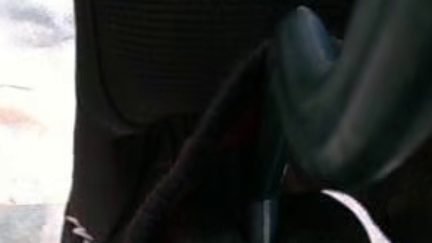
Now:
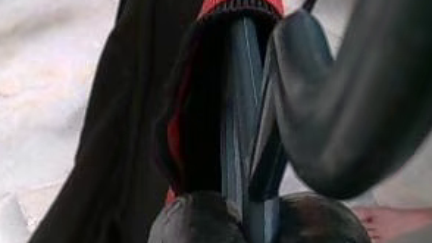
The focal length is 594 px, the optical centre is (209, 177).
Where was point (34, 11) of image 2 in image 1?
hidden
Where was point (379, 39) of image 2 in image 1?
on the gripper
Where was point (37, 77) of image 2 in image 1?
hidden
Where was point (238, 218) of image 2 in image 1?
on the gripper
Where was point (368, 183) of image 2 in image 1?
on the gripper
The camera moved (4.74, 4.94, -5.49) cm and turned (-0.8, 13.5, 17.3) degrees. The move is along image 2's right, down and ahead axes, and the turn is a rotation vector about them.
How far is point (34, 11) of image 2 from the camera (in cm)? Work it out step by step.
Match in image 1: hidden, so can't triangulate
Depth ≈ 108.2 cm
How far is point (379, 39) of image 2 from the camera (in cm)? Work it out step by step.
Match in image 1: it moves with the camera, so can't triangulate
Depth ≈ 5.7 cm
